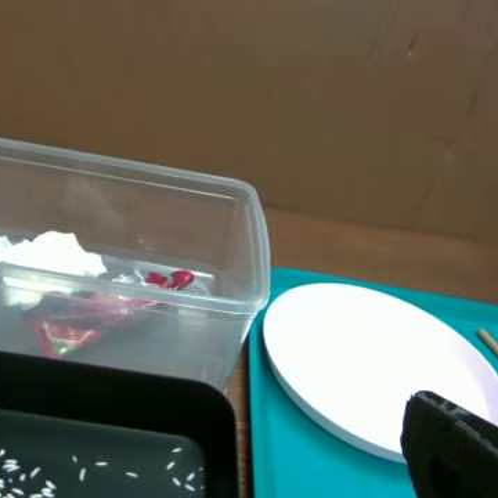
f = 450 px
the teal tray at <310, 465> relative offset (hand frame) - right by 75 mm, down by 171 mm and forward by 121 mm
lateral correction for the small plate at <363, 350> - right
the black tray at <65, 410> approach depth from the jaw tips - 133 mm
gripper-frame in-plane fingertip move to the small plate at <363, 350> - right by 144 mm and down by 169 mm
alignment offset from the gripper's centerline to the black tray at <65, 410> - left by 77 mm and down by 138 mm
